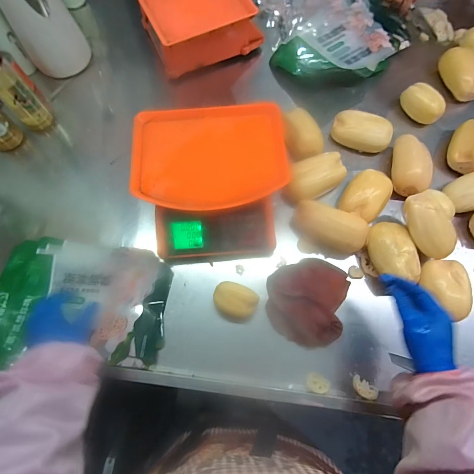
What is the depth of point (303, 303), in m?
0.533
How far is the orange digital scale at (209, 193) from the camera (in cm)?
58.8
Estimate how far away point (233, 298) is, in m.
0.523
